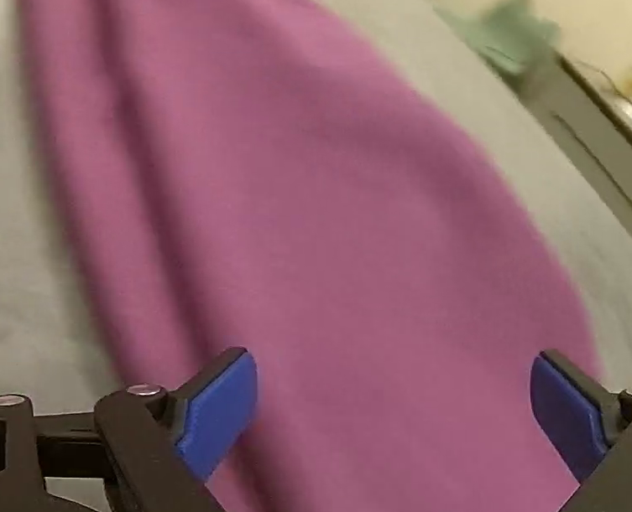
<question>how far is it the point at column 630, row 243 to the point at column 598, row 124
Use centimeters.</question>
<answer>101.5 centimeters</answer>
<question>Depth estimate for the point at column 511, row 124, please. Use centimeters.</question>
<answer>69.7 centimeters</answer>
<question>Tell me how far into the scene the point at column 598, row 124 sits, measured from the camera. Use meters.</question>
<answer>1.529 meters</answer>
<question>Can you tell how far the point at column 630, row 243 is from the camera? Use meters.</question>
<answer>0.659 meters</answer>
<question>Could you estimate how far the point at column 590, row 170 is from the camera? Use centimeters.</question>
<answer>155.1 centimeters</answer>
